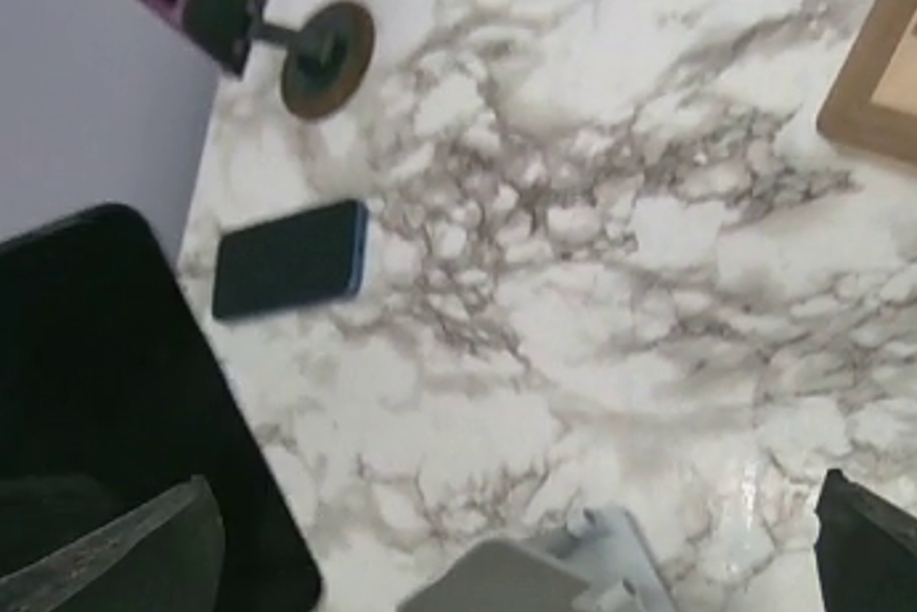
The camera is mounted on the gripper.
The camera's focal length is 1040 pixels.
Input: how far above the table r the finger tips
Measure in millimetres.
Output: 330 mm
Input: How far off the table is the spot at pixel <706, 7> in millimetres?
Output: 0 mm
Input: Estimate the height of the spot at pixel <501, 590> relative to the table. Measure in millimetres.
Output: 97 mm
